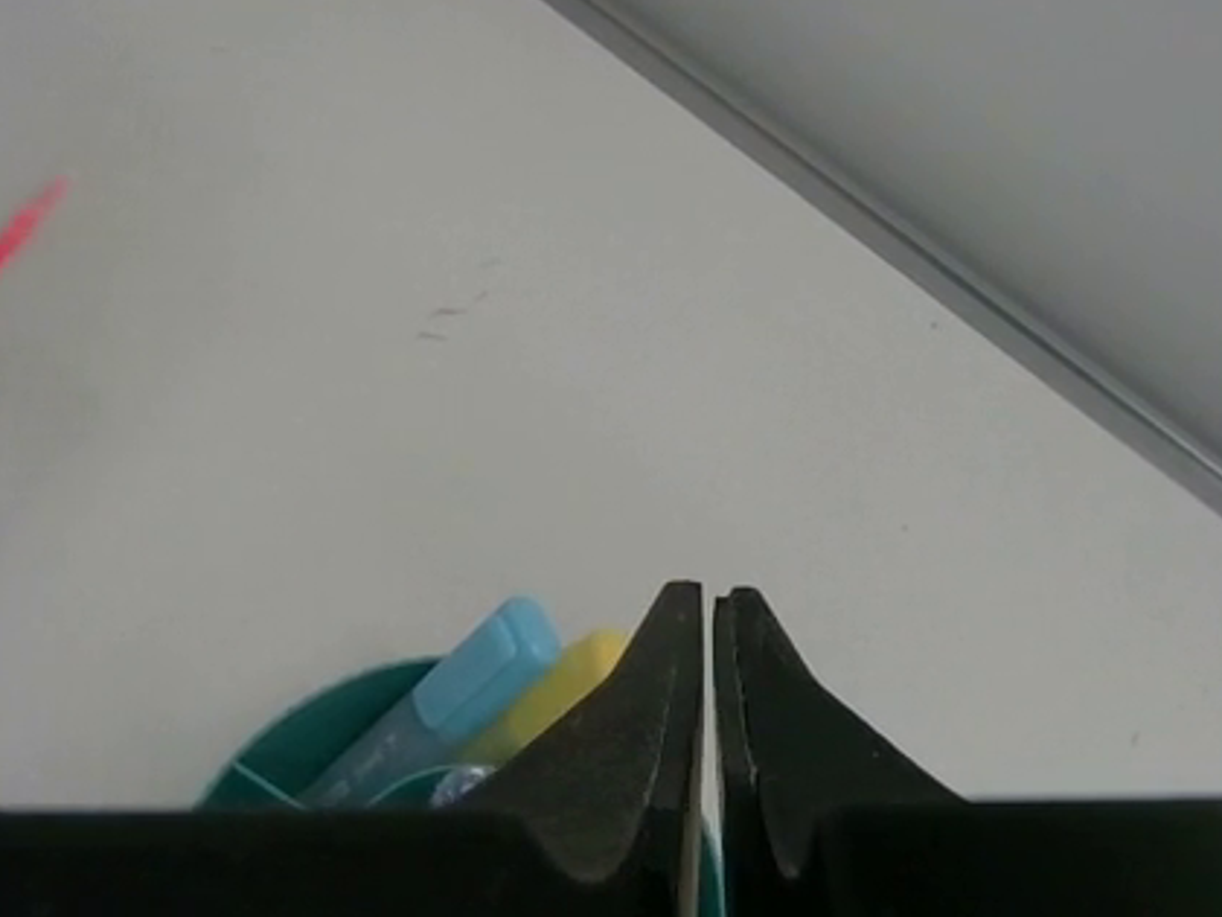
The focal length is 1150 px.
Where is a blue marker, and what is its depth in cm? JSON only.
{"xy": [510, 650], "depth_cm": 31.4}
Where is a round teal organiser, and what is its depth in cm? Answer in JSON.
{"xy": [295, 749], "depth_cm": 32.9}
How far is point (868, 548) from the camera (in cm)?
51.5
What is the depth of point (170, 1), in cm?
62.9
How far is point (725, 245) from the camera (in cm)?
61.2
